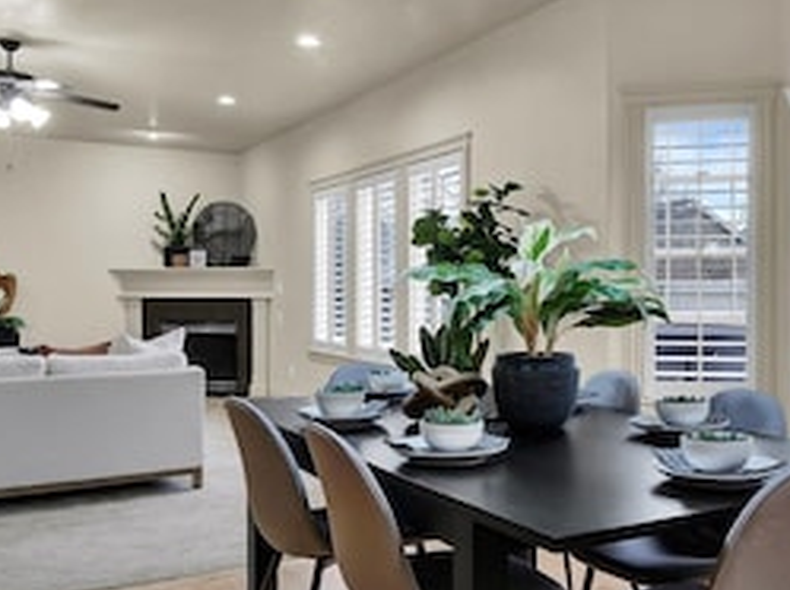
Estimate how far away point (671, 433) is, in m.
2.41
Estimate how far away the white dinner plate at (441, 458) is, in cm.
206.4
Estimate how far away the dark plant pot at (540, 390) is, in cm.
242.8
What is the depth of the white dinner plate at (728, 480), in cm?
186.2
